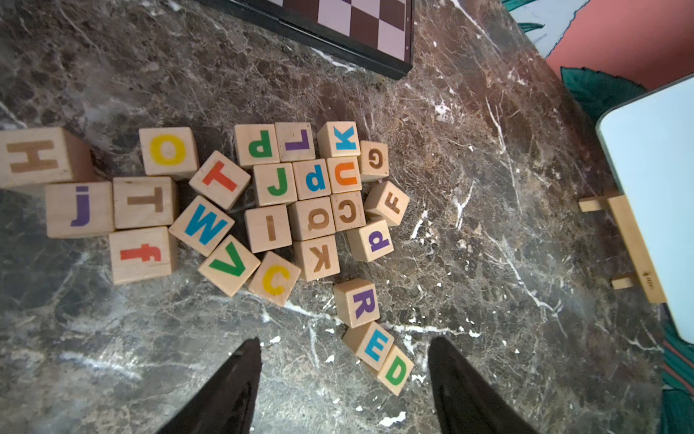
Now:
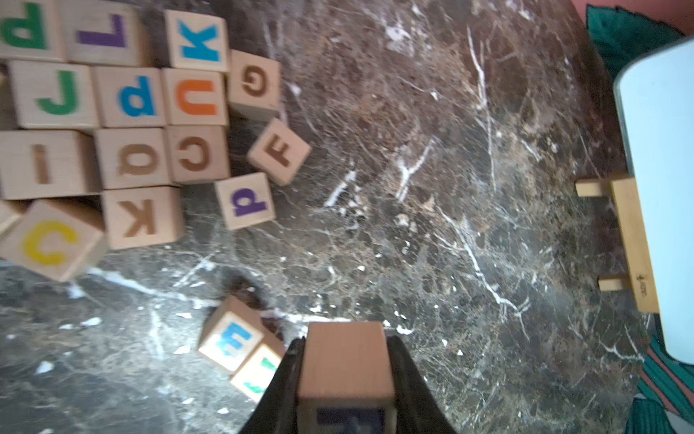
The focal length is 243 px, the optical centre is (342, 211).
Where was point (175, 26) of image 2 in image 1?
[332, 131]
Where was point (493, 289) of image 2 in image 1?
[533, 294]
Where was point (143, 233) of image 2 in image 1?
[323, 268]
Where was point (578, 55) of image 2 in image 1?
[562, 104]
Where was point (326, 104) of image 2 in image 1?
[404, 164]
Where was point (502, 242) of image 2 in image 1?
[533, 254]
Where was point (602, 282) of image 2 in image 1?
[614, 282]
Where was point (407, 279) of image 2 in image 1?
[471, 290]
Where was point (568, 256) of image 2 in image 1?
[584, 261]
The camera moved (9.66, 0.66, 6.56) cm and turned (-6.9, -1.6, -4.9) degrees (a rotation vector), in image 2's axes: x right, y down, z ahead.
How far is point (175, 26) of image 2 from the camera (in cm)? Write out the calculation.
Match in image 1: (332, 131)
Lens distortion: small, but non-square pixels can throw off triangulation
Depth ≈ 13.5 cm
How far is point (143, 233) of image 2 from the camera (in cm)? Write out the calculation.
Match in image 1: (323, 268)
Lens distortion: small
Corrected for the turn = (323, 268) rotated by (6.9, 1.6, 4.9) degrees = (327, 236)
Shift in x = 327 − 143 = 184 px
Pixels from centre = 327 − 342 = -15 px
Depth = (focal length × move right − pixels from centre × move ahead) ÷ shift = (243 × 9.66 − (-15) × 6.56) ÷ 184 = (2347.38 − (-98.4)) ÷ 184 = 2445.78 ÷ 184 = 13.3 cm
